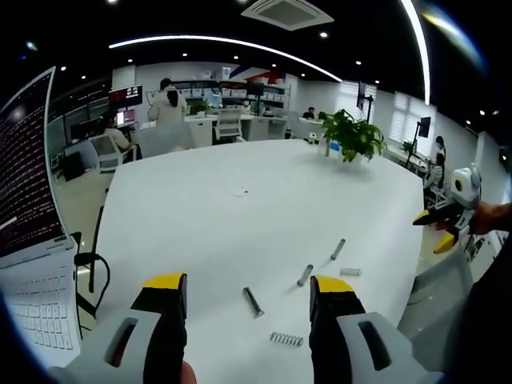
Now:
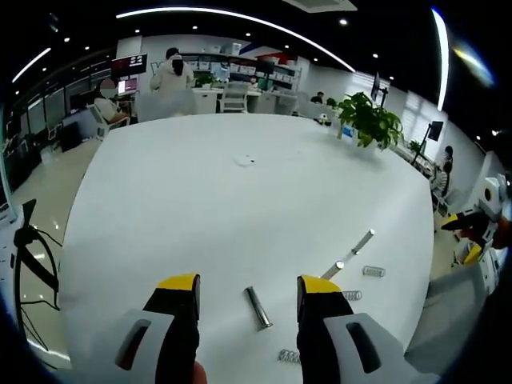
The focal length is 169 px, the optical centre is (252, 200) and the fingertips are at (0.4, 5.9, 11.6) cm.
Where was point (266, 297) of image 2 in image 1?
[261, 292]
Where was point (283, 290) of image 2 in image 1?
[274, 287]
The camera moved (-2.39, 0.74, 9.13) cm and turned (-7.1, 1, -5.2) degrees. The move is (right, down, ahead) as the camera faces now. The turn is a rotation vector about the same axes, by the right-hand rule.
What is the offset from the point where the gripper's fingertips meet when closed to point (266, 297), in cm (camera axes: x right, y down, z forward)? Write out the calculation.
Same point in image 1: (261, 292)
Lens distortion: too large to triangulate
Estimated depth ≈ 19.5 cm
Right of the camera ≈ 1.9 cm
Down from the camera ≈ 12.7 cm
From the fingertips = (right, down, depth) - fingertips = (1.9, 12.7, 19.5) - (0.4, 5.9, 11.6) = (1.5, 6.8, 7.9) cm
Between the fingers? no
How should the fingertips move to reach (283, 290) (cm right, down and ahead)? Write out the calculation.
Same point in image 1: (274, 287)
Lens distortion: too large to triangulate
Estimated depth ≈ 20.5 cm
Right of the camera ≈ 4.3 cm
Down from the camera ≈ 12.2 cm
From the fingertips = (right, down, depth) - fingertips = (4.3, 12.2, 20.5) - (0.4, 5.9, 11.6) = (3.9, 6.3, 8.9) cm
Between the fingers? no
